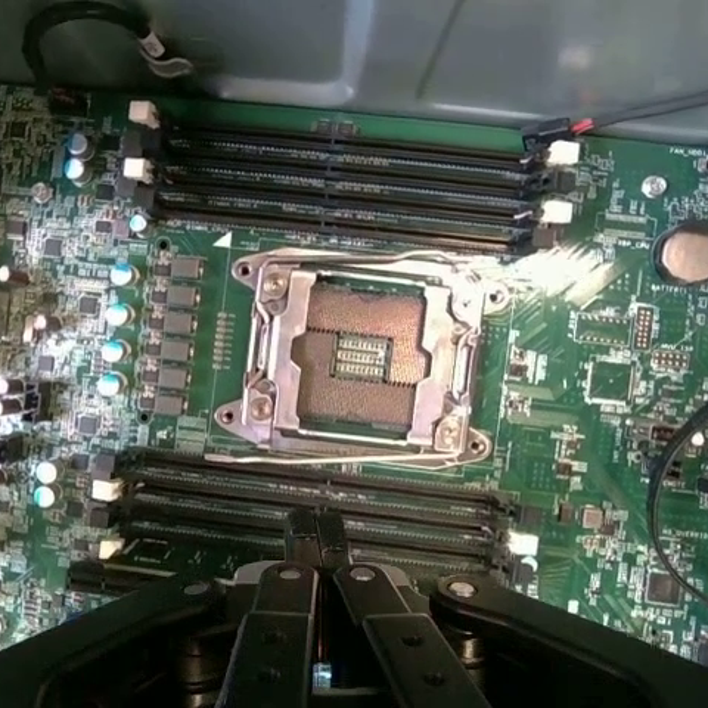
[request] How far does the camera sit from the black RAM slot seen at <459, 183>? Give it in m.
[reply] About 0.210 m.
